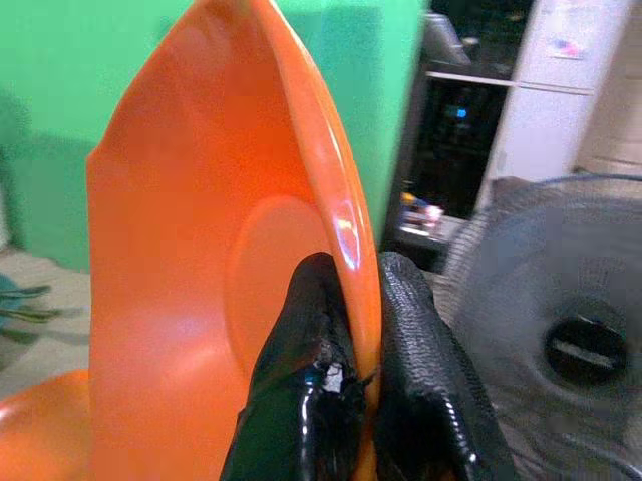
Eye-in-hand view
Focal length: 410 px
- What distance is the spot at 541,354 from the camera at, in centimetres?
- 56.3 centimetres
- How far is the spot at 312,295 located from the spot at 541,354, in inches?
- 23.8 inches
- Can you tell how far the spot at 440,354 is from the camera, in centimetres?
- 5.9 centimetres
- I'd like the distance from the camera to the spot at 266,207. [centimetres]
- 16.7 centimetres
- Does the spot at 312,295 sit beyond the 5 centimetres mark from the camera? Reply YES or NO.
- YES
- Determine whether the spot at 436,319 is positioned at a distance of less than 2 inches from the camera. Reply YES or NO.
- NO
